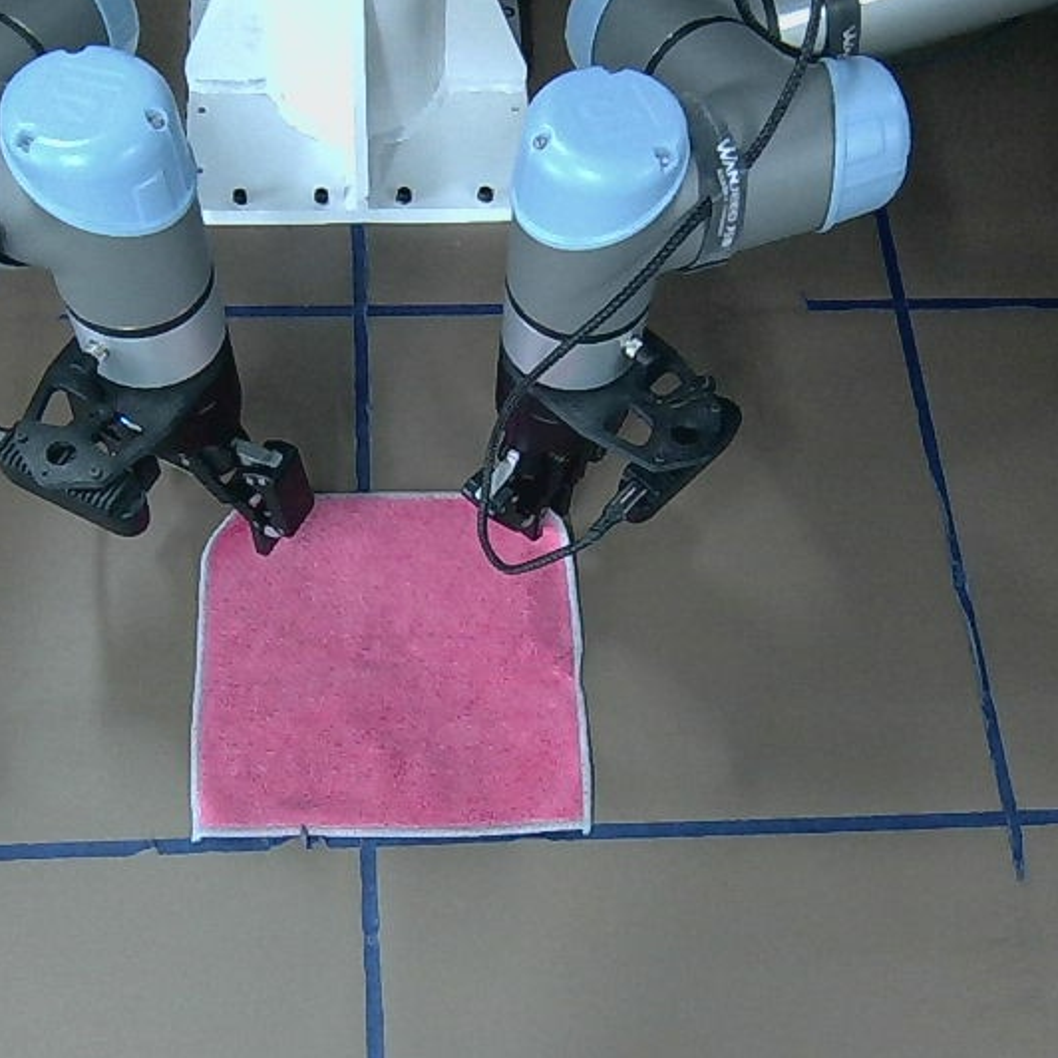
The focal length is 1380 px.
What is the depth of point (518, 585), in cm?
90.7
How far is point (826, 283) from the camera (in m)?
1.019
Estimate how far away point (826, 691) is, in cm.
88.4
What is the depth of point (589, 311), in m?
0.669
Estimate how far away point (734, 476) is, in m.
0.955
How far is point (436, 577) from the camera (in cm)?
90.0
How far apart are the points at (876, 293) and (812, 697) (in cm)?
33.8
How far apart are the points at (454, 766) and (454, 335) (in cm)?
33.2
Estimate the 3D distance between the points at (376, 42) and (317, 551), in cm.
36.2
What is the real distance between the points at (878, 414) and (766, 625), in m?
0.189
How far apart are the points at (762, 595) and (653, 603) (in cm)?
7.3
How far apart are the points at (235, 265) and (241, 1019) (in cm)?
54.8
